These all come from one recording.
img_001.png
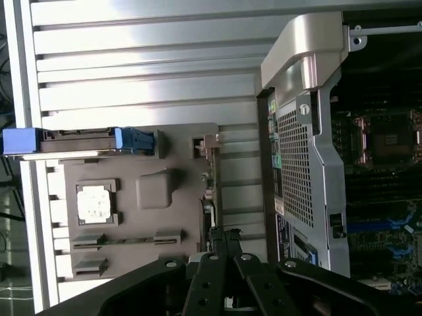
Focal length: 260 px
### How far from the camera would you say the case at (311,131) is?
approx. 21.9 cm

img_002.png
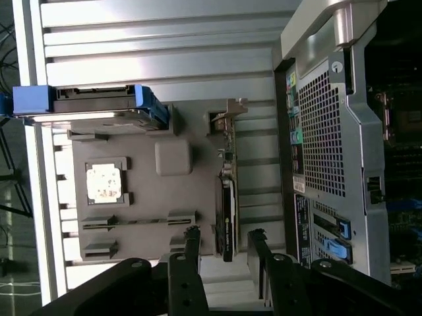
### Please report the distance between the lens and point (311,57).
approx. 25.9 cm

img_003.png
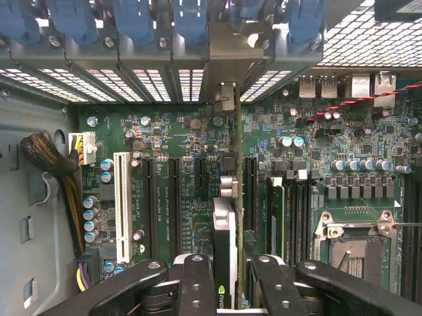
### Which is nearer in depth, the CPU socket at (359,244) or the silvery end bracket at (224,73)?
the silvery end bracket

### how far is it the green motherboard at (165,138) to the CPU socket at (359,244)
approx. 19.1 cm

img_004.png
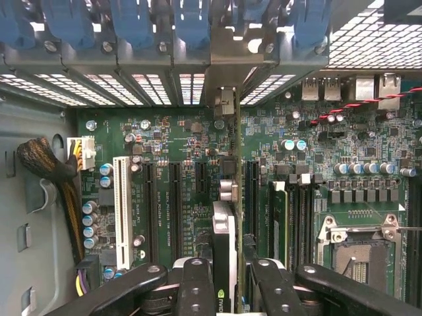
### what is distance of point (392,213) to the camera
approx. 22.3 cm

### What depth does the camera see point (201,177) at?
approx. 20.7 cm

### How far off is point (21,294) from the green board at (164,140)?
approx. 13.1 cm

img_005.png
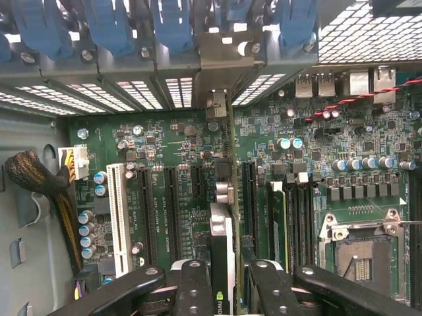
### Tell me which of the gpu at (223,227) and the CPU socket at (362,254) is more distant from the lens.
the CPU socket

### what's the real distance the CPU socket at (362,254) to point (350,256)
approx. 1.1 cm

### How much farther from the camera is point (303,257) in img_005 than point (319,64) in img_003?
3.7 cm

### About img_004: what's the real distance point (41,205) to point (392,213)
approx. 27.3 cm

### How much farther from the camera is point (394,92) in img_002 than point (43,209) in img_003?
16.8 cm

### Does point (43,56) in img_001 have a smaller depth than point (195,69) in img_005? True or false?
false

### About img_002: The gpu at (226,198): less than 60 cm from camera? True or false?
true

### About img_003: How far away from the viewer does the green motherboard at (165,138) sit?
approx. 21.1 cm

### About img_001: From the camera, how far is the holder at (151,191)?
approx. 22.3 cm

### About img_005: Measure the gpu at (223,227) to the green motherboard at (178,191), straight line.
approx. 7.7 cm

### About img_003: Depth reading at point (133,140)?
approx. 20.9 cm

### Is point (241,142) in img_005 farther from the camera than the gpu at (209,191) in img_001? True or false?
false

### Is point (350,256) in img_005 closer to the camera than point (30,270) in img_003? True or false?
false

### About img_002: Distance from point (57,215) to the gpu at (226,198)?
approx. 24.2 cm

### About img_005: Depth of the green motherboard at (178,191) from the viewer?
approx. 20.6 cm

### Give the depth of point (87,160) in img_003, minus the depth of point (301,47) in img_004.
9.2 cm

